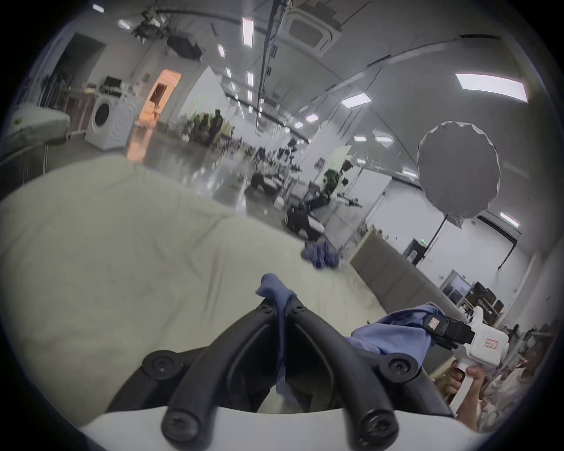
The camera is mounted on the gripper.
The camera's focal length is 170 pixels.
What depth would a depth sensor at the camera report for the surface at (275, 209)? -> Approximately 12 ft.
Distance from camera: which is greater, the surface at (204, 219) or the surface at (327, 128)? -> The surface at (327, 128).
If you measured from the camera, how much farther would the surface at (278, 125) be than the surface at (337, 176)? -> Approximately 15 ft.
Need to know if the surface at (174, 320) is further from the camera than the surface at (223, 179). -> Nope.
